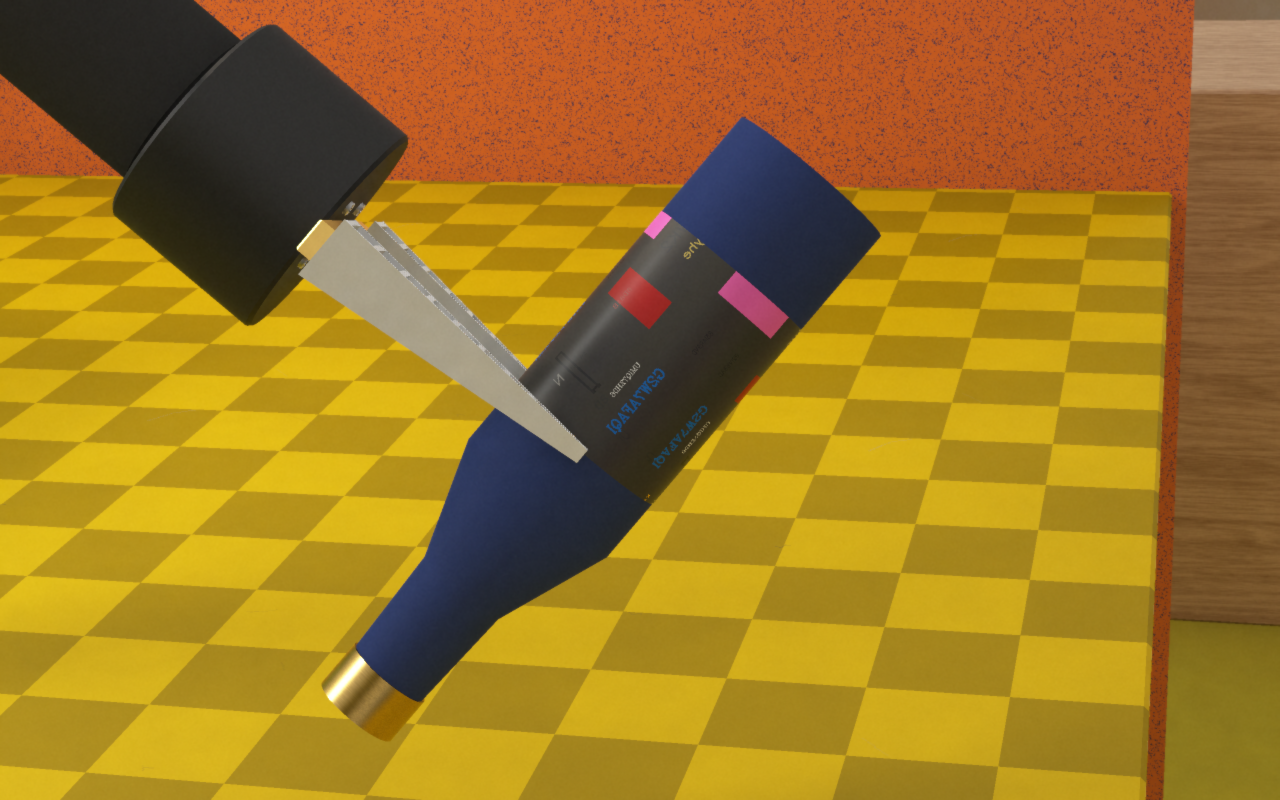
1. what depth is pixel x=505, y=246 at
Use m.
1.485
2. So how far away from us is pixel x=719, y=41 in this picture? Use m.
1.582
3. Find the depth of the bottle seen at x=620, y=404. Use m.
0.709
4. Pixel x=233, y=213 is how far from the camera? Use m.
0.693
